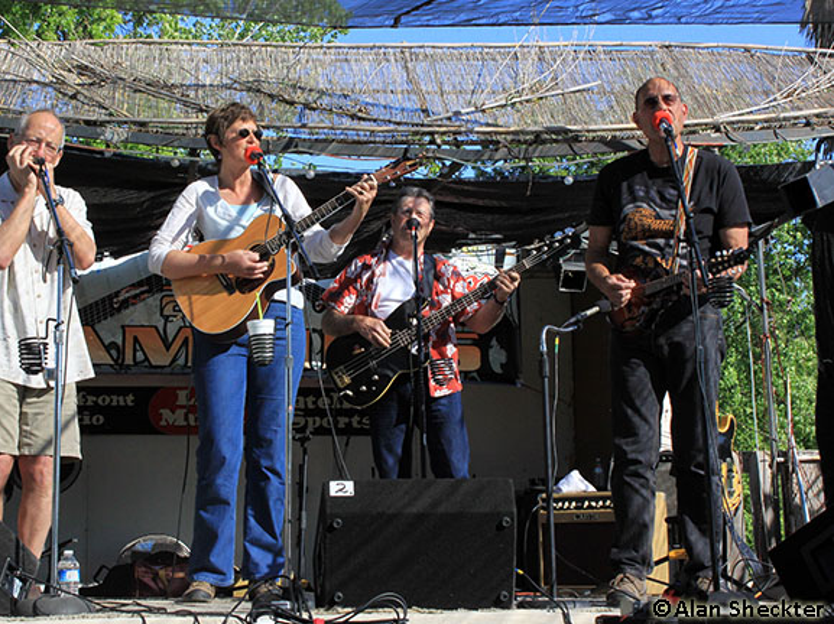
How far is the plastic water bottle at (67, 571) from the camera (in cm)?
452.0
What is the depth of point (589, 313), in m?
4.938
